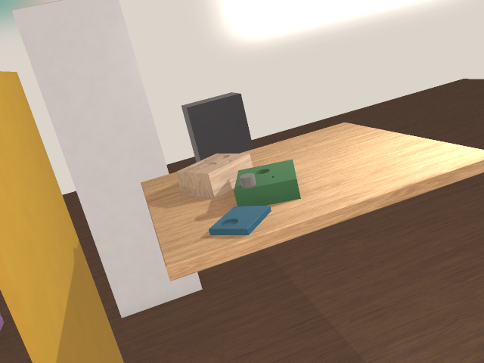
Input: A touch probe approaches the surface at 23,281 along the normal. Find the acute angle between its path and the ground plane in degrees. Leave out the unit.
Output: 0
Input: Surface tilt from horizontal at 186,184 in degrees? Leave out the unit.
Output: 90
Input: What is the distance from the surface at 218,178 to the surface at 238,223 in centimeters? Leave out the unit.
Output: 24.8
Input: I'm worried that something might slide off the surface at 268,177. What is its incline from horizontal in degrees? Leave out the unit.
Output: 3
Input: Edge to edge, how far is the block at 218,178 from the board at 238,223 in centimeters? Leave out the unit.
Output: 13.3
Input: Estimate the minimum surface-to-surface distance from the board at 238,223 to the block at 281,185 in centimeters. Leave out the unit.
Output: 0.6
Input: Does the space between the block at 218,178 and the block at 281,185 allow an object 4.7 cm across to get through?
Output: no
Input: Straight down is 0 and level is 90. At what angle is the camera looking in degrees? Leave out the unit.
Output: 73
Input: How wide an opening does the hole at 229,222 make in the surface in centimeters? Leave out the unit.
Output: 3.7
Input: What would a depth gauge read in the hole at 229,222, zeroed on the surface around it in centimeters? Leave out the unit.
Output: 0.6
